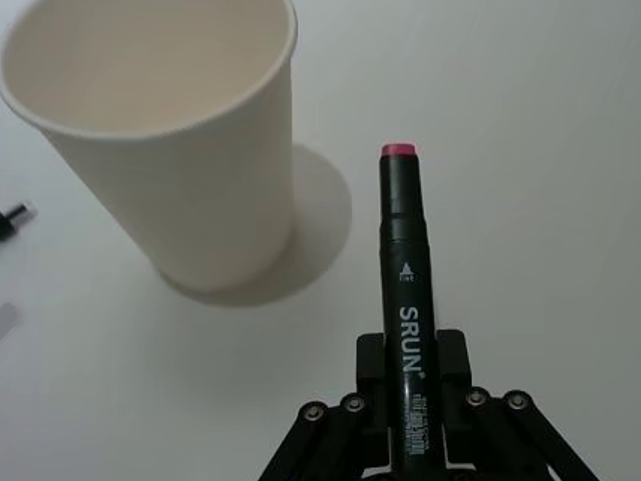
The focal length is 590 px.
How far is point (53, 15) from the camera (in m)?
0.19
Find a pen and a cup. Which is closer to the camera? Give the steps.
Pen: at (415, 418), depth ≈ 15.1 cm
Cup: at (149, 66), depth ≈ 22.7 cm
Compare the depths: 15.1 < 22.7
Closer: pen
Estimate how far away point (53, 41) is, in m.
0.19
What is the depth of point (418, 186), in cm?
18.3
